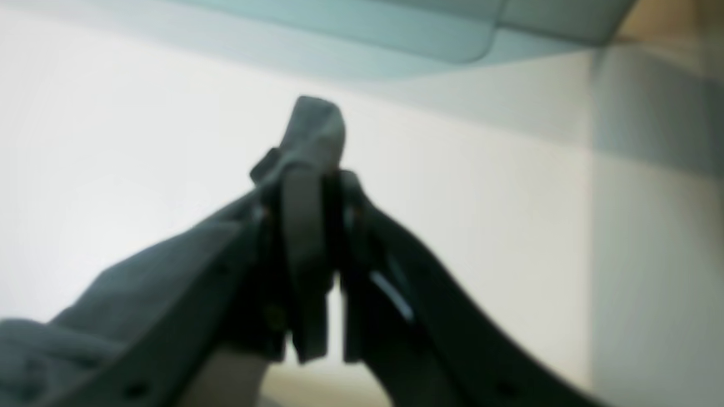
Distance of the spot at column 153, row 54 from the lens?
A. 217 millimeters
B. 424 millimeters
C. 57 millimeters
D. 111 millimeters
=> B
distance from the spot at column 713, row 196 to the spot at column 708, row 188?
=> 7 millimeters
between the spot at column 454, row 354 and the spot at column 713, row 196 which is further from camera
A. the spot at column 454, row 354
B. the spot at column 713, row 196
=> B
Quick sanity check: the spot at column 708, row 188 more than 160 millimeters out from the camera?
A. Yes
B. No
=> A
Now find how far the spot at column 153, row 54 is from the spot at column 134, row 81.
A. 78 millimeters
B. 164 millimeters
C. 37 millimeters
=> C
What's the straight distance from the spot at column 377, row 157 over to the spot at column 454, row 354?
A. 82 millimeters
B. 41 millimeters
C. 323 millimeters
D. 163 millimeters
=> C
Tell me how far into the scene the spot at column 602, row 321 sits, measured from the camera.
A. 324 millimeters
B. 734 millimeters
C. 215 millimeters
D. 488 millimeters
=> A
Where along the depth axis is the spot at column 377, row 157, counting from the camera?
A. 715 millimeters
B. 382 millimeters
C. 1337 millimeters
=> B
